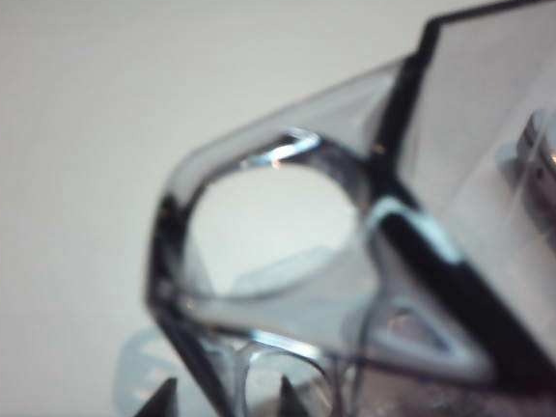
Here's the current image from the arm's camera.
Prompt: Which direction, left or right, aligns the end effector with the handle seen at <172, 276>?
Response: left

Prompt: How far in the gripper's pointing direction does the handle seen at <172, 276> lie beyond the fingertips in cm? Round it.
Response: ~6 centimeters

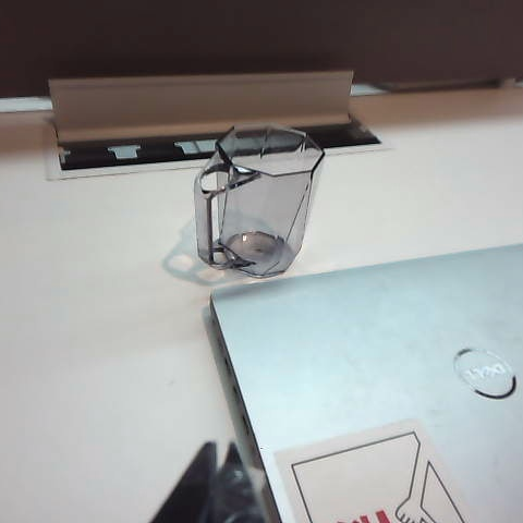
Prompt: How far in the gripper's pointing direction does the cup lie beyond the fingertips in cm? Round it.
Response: ~27 centimeters

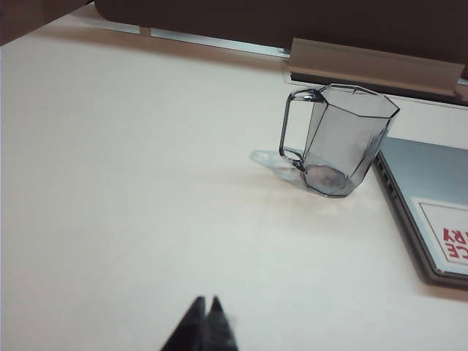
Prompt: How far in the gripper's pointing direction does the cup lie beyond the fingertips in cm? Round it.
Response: ~23 centimeters

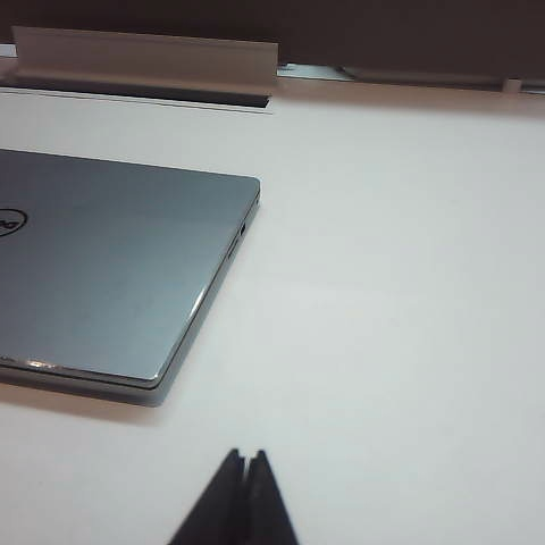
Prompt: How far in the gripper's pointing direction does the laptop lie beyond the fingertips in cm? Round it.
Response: ~21 centimeters

